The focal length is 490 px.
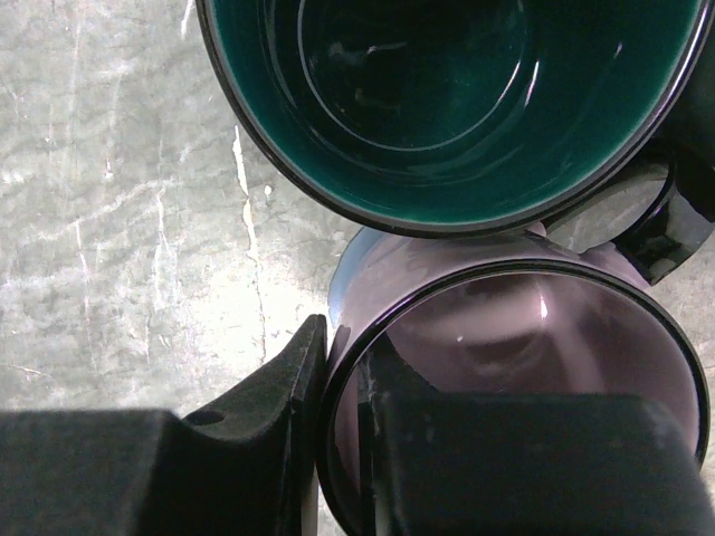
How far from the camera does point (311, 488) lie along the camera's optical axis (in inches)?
3.95

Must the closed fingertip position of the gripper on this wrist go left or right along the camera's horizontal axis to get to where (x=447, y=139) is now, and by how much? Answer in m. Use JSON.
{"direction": "right", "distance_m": 0.034}

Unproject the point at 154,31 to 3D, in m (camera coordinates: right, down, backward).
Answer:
(-0.069, -0.081, -0.165)

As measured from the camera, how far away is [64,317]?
197 millimetres

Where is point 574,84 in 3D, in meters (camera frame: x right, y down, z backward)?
(0.056, -0.048, -0.124)

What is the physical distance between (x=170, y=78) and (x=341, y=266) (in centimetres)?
9.2

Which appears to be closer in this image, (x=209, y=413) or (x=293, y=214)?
(x=209, y=413)

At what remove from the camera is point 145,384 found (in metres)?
0.207

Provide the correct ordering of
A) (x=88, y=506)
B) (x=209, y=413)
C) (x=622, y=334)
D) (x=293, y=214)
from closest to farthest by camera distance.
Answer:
(x=88, y=506) < (x=209, y=413) < (x=622, y=334) < (x=293, y=214)

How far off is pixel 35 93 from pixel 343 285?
0.427 feet

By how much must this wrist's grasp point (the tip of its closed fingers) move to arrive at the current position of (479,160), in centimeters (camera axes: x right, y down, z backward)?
(4.2, -5.2, -0.4)

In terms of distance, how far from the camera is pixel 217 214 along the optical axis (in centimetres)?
18.5

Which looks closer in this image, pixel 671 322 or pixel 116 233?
pixel 671 322

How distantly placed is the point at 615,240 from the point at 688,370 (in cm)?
3.3

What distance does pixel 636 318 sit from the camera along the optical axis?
112mm

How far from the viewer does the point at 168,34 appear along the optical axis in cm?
16.6

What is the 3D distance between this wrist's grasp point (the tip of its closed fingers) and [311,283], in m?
0.047

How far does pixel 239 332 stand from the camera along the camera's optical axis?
199 mm

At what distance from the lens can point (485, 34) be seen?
158mm

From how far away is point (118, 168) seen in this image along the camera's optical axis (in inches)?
7.06

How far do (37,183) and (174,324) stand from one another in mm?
73

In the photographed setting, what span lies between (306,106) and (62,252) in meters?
0.112

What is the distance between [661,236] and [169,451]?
0.108 m

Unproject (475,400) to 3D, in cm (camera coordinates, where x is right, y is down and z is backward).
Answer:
(0.8, 0.9, -3.4)

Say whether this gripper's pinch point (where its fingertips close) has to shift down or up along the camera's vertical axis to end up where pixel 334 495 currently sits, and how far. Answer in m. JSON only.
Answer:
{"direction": "down", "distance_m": 0.034}

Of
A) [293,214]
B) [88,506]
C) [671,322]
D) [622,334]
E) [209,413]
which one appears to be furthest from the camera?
[293,214]

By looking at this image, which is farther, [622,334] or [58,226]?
[58,226]
